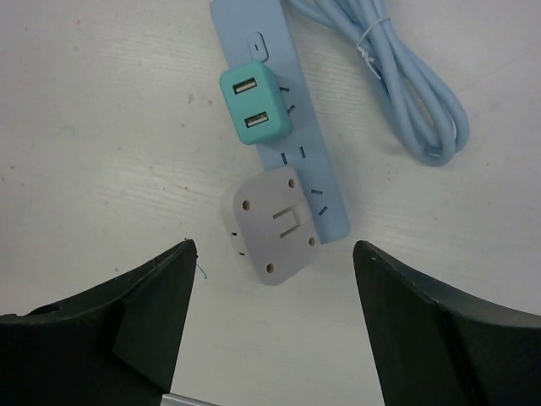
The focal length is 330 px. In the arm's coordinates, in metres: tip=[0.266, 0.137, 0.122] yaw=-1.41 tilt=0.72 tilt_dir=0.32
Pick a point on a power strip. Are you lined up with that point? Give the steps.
Power strip: pixel (314, 181)
Going straight down, the gripper lands at: (288, 222)
Gap right in the picture ≈ 0.015 m
Gap up in the picture ≈ 0.024 m
Picture right, in the arm's axes = (cos(yaw), sin(yaw)) = (cos(-1.41), sin(-1.41)) = (0.160, -0.987)
Picture up, in the arm's axes = (-sin(yaw), cos(yaw)) = (0.987, 0.160)
Move = gap right · picture right + gap up · picture up = 0.015 · (0.160, -0.987) + 0.024 · (0.987, 0.160) = (0.026, -0.011) m
Target = tip + move = (0.266, 0.137) + (0.026, -0.011) = (0.292, 0.126) m
Length of the move = √(0.026² + (-0.011)²) = 0.028 m
Lined up (within 0.02 m)? 0.028 ≥ 0.02, so no
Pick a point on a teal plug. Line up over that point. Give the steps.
Teal plug: pixel (255, 105)
Going straight down, the gripper lands at: (288, 222)
Gap right in the picture ≈ -0.014 m
Gap up in the picture ≈ 0.067 m
Picture right, in the arm's axes = (cos(yaw), sin(yaw)) = (cos(-1.41), sin(-1.41)) = (0.160, -0.987)
Picture up, in the arm's axes = (-sin(yaw), cos(yaw)) = (0.987, 0.160)
Move = gap right · picture right + gap up · picture up = -0.014 · (0.160, -0.987) + 0.067 · (0.987, 0.160) = (0.064, 0.025) m
Target = tip + move = (0.266, 0.137) + (0.064, 0.025) = (0.330, 0.162) m
Length of the move = √(0.064² + 0.025²) = 0.069 m
Lined up before the move (within 0.02 m)? 0.069 ≥ 0.02, so no
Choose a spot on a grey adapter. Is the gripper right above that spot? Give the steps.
Grey adapter: pixel (276, 223)
Going straight down, the gripper lands at: (288, 222)
Gap right in the picture ≈ -0.006 m
Gap up in the picture ≈ 0.001 m
Picture right, in the arm's axes = (cos(yaw), sin(yaw)) = (cos(-1.41), sin(-1.41)) = (0.160, -0.987)
Picture up, in the arm's axes = (-sin(yaw), cos(yaw)) = (0.987, 0.160)
Move = gap right · picture right + gap up · picture up = -0.006 · (0.160, -0.987) + 0.001 · (0.987, 0.160) = (0.000, 0.006) m
Target = tip + move = (0.266, 0.137) + (0.000, 0.006) = (0.266, 0.143) m
Length of the move = √(0.000² + 0.006²) = 0.006 m
Lined up (within 0.02 m)? 0.006 < 0.02, so yes
